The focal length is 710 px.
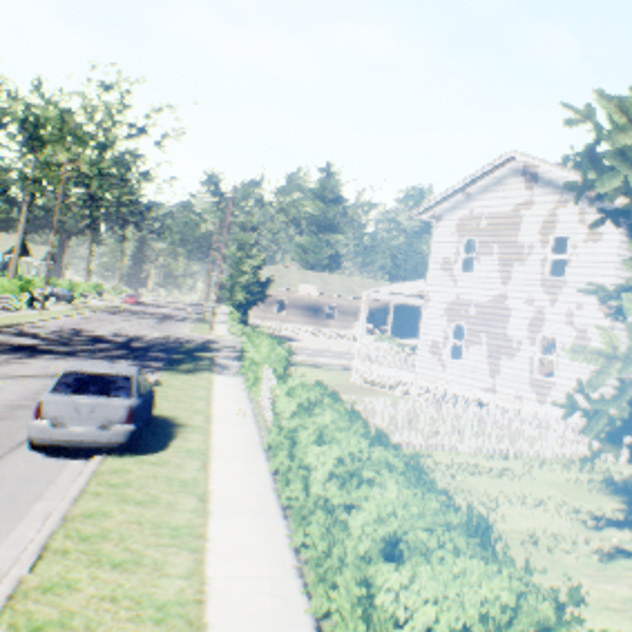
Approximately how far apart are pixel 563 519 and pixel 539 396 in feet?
35.7

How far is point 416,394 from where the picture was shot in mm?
30449

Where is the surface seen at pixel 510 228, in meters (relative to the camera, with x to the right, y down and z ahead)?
(7.47, -3.32, 26.04)

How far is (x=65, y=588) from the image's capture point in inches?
348

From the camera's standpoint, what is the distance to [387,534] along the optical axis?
19.5 ft

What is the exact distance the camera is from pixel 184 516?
1168 centimetres

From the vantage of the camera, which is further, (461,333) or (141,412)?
(461,333)

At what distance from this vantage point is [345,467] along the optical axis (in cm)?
818

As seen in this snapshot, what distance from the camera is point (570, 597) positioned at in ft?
15.9

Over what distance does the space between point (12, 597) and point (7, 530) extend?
2.61 m

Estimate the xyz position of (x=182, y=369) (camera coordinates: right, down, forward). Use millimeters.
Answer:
(-5057, 2064, 31565)

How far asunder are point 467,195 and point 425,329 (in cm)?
596

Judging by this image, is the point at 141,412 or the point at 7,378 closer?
the point at 141,412

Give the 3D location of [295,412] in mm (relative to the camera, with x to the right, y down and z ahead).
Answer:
(-206, 1682, 13409)

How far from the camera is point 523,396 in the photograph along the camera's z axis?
24.6 meters

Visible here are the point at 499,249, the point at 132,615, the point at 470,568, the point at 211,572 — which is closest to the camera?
the point at 470,568

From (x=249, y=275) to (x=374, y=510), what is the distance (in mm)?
52587

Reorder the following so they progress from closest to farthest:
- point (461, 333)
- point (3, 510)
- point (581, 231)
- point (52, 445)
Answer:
point (3, 510), point (52, 445), point (581, 231), point (461, 333)

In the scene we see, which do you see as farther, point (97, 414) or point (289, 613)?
point (97, 414)

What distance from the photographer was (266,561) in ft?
32.8

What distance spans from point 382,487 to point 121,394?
31.5ft

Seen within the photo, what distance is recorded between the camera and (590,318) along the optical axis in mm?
22120

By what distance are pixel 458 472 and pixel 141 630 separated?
33.1ft
